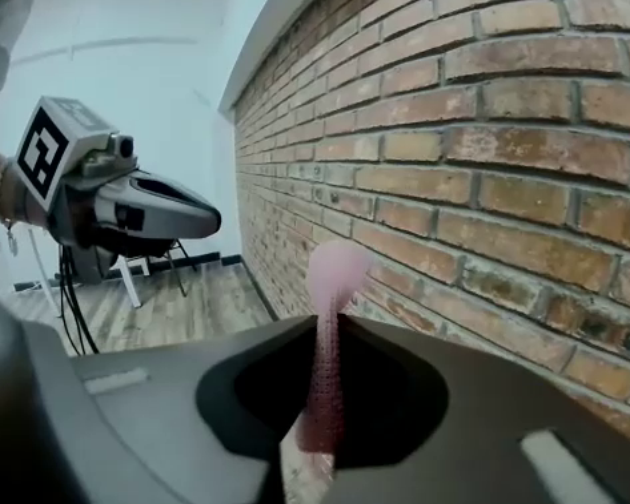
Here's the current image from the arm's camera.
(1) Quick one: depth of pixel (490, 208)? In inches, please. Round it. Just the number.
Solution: 8
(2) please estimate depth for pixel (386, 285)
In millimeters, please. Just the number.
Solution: 386
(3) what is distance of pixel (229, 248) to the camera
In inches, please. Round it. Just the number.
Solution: 77
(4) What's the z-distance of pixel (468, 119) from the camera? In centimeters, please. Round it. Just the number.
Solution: 18
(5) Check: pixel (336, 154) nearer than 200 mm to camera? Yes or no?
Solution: no
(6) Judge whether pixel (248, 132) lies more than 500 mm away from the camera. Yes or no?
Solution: yes
